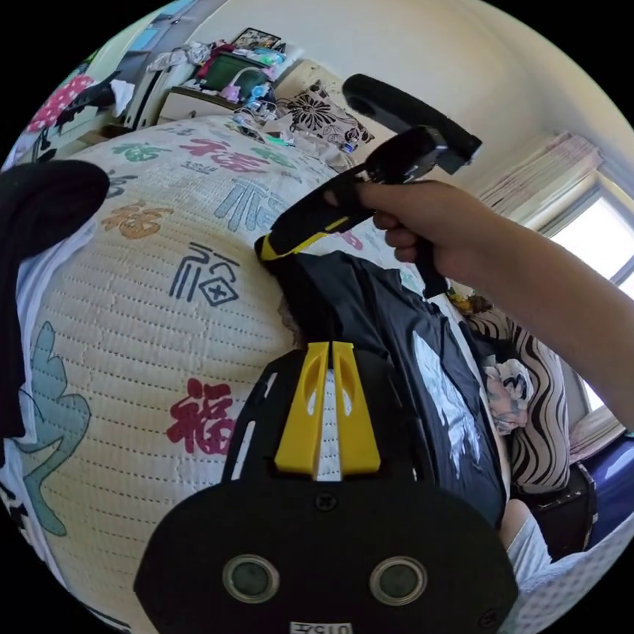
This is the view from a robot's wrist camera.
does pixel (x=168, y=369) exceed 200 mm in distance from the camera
No.
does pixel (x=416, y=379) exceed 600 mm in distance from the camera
No.
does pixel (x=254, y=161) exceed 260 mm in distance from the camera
Yes.
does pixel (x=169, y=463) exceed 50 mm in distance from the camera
Yes.
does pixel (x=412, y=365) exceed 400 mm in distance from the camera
No.
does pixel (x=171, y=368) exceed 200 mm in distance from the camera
No.
